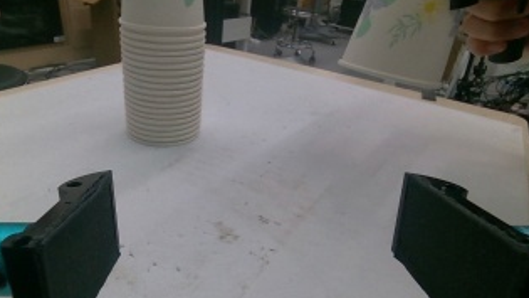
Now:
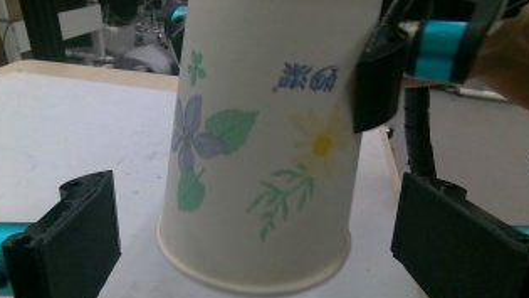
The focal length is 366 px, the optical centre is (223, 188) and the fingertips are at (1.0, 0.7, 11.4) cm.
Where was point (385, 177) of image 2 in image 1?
[518, 155]
